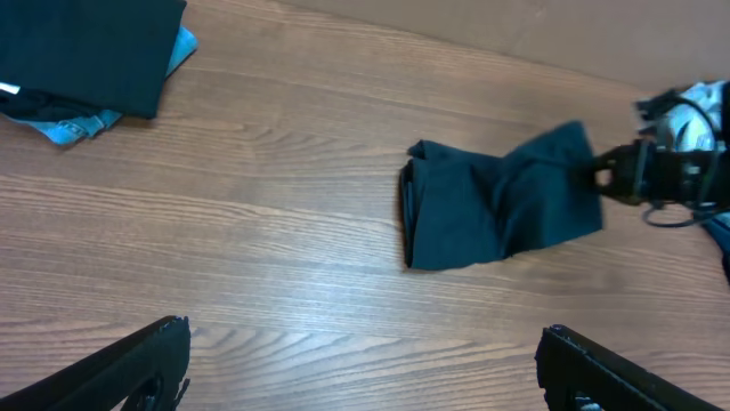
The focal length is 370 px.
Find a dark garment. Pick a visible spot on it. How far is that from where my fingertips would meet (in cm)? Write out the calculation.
Where the fingertips would meet: at (362, 337), depth ≈ 9.5 cm
Dark garment: at (493, 207), depth ≈ 56.4 cm
Forward = object depth - fingertip depth = 56.4 - 9.5 = 46.9 cm
Right of the fingertips ≈ 19.4 cm
Down from the fingertips ≈ -3.3 cm
Total distance = √(forward² + right² + down²) = √(46.9² + 19.4² + (-3.3)²) = 50.9 cm
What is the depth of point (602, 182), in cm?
52.6
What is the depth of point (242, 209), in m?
0.498
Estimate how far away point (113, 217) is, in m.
0.455
